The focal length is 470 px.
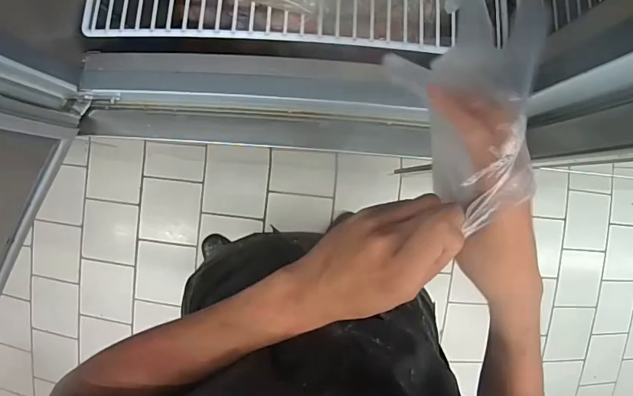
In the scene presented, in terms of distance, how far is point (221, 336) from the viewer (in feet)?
1.146

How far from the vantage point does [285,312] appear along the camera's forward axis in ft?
1.121

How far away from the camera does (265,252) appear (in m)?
0.524

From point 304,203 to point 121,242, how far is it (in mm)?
575

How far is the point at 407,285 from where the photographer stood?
0.949ft

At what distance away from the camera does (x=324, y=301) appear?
0.328 m

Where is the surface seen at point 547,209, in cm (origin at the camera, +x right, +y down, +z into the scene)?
(74.4, 4.2, 138.6)

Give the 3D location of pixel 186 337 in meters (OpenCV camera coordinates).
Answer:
(-0.101, 0.112, 0.354)

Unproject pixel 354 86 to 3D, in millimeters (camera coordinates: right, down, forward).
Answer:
(50, -140, 585)

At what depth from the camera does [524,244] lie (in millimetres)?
315

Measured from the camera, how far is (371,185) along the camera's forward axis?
4.559 ft

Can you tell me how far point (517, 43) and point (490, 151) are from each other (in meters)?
0.079

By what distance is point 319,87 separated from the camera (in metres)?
0.590

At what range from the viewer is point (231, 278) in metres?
0.495
